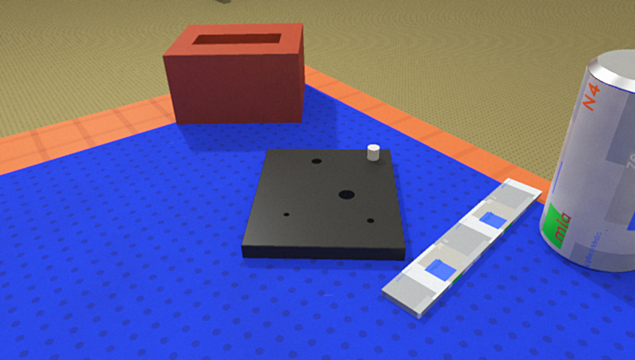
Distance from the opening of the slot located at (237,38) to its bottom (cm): 0.9
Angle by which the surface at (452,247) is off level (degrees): 0
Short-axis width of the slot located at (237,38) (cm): 3.3
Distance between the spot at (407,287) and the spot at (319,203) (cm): 9.3
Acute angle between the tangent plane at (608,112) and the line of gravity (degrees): 0
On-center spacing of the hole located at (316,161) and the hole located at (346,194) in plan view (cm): 5.3
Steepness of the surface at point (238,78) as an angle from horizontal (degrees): 90
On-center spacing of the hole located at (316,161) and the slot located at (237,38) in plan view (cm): 16.0
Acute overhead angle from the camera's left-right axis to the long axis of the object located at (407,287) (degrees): 46
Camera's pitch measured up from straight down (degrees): 57
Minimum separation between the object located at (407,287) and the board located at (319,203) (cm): 0.7
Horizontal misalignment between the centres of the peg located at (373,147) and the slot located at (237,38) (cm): 18.5
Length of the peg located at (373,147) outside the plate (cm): 1.0
